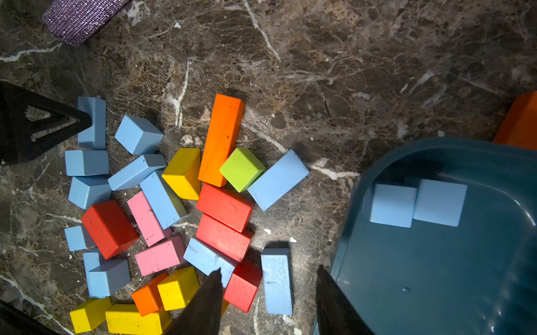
Compare the blue block near <286, 173> and the orange block near <228, 108>: which is nearer the fingertips?
The blue block
Does the end effector need a leftward or rightward shift to align with the purple glitter roll?
Left
